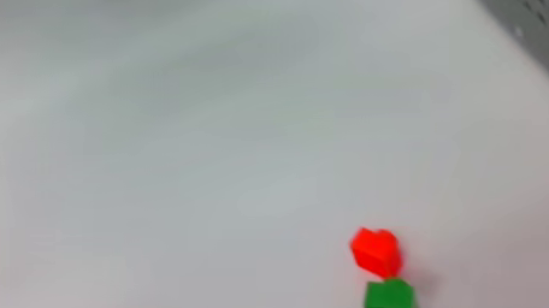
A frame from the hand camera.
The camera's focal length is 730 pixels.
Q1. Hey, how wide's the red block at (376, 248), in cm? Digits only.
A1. 2.0

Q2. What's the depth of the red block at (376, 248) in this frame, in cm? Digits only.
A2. 28.1

